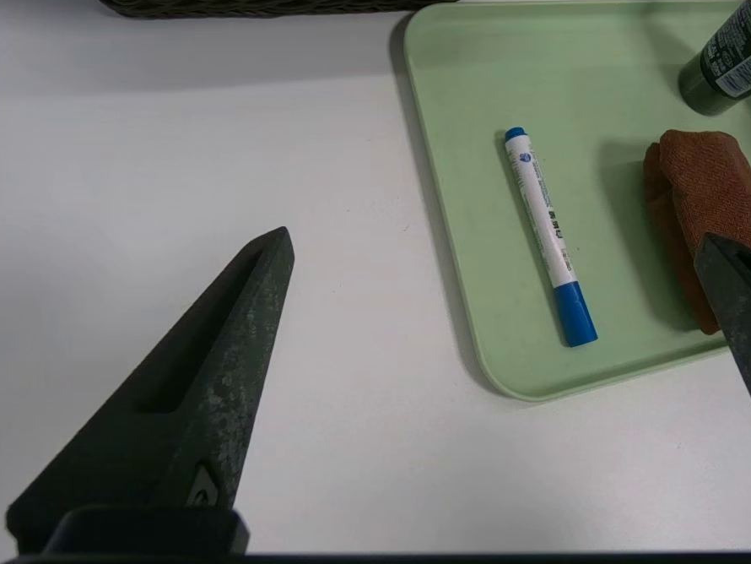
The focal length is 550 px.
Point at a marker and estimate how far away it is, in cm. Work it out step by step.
Position in the image: (576, 324)
Opposite edges: (511, 128), (583, 343)
Span in the image = √((583 − 511)² + (343 − 128)²) = 227 px
True span ≈ 14.3 cm
Distance = focal length × true span ÷ span in the image = 550 × 14.3 ÷ 227 = 34.6 cm
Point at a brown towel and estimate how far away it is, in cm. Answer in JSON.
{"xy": [705, 193], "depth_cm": 32.8}
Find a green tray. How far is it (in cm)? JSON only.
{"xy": [558, 68], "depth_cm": 39.3}
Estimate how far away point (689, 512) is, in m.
0.330
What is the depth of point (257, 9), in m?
0.333
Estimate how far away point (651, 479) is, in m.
0.329
